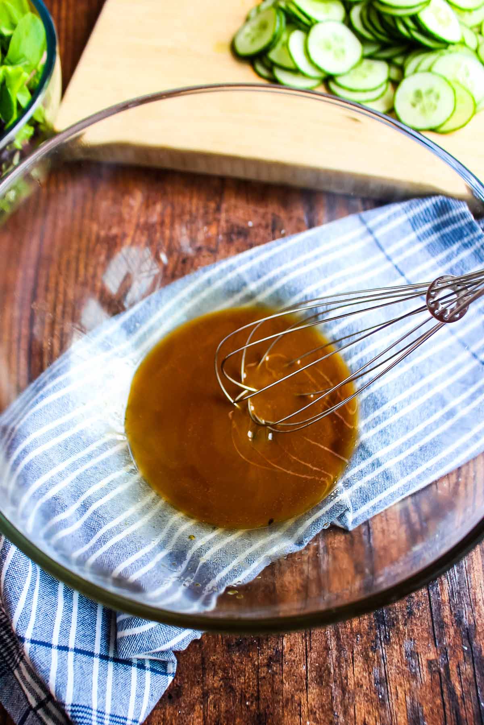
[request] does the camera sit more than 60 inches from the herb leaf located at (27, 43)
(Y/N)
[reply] N
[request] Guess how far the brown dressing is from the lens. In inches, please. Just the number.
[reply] 22.1
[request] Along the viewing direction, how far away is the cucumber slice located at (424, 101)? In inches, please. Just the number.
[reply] 25.7
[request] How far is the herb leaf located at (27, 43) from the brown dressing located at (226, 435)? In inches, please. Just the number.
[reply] 10.6
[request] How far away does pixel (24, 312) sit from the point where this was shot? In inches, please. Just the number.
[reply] 22.3
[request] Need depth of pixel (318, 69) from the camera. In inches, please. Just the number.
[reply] 26.1
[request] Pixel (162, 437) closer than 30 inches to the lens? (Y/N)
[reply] Y
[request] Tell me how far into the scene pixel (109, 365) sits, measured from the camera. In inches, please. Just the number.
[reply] 23.2
